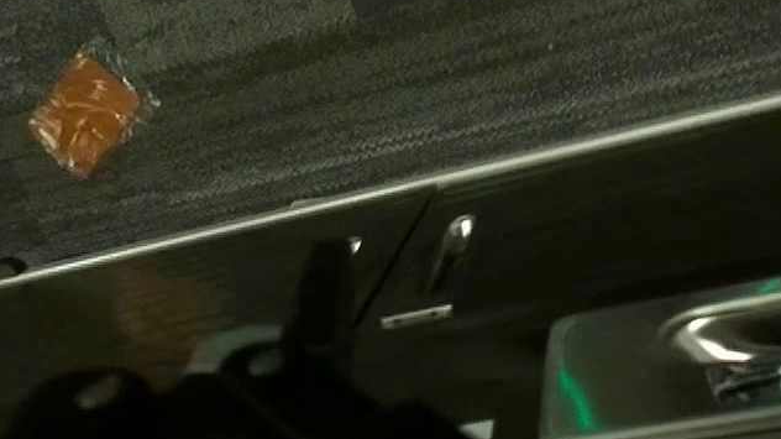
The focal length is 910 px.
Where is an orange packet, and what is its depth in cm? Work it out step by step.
Location: (87, 115)
Endpoints: (50, 91), (121, 143)
Apparent span = sqrt((121 - 50)**2 + (143 - 91)**2) = 88 px
Actual span ~ 10.4 cm
Depth = focal length * actual span / apparent span = 910 * 10.4 / 88 = 107.5 cm
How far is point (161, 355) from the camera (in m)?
0.64
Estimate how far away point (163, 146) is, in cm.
112.2
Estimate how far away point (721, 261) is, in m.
0.54
